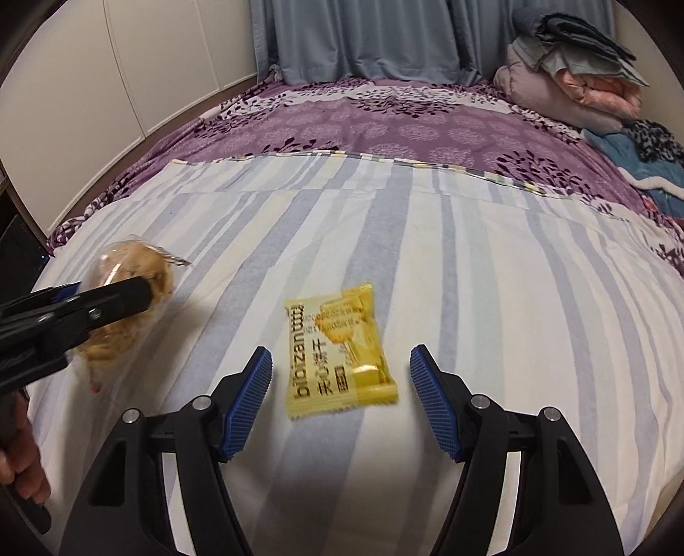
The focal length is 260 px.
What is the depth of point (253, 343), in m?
0.150
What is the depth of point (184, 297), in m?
0.183
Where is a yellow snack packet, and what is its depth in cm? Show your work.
Location: (342, 355)
Edge pixels: (289, 357), (381, 343)
Size in pixels = sqrt((381 - 289)^2 + (357 - 343)^2) = 93 px
Actual size: about 4.7 cm
Distance from the camera = focal length * actual size / size in pixels = 260 * 4.7 / 93 = 13.1 cm
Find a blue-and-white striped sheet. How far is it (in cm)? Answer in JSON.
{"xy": [470, 278], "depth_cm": 16.6}
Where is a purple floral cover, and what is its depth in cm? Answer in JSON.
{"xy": [384, 124], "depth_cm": 54.4}
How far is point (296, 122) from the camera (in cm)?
61.3
